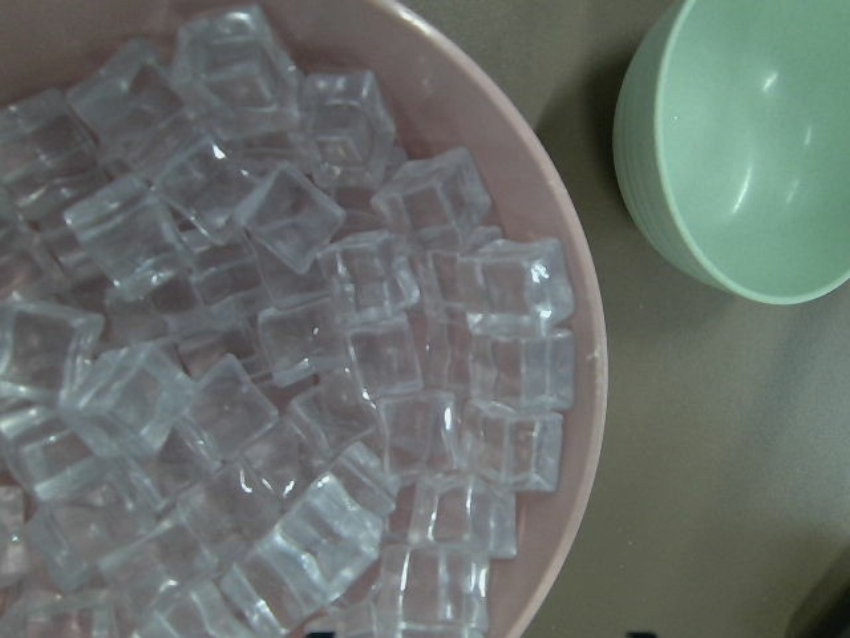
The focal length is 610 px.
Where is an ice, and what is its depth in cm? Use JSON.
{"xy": [511, 445], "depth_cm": 17.8}
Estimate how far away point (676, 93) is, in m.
0.272
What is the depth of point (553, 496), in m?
0.173
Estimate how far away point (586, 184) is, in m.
0.267
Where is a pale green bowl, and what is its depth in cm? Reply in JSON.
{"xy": [733, 118], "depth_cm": 28.4}
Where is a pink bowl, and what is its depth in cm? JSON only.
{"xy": [446, 105], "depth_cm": 17.4}
